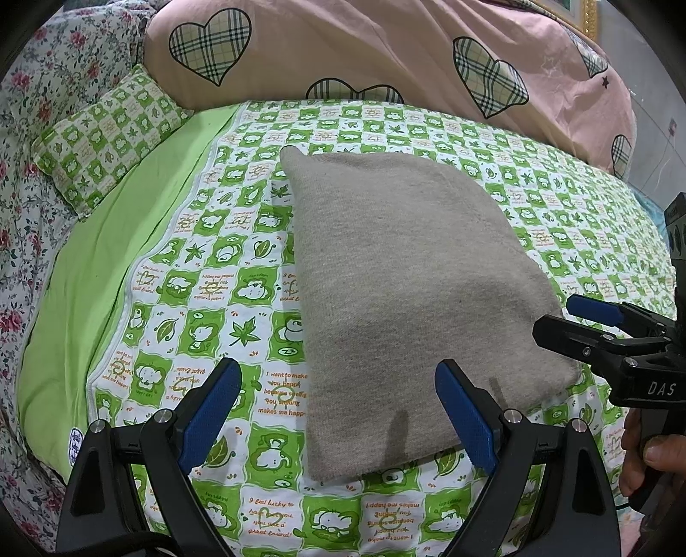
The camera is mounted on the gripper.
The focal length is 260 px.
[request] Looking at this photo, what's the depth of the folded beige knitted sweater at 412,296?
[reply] 178 mm
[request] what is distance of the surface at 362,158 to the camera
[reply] 300 mm
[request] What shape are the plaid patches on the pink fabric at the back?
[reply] Hearts
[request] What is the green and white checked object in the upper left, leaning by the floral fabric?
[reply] A pillow
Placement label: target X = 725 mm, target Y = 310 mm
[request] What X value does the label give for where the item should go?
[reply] 725 mm
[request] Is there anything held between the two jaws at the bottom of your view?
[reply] No, they're empty
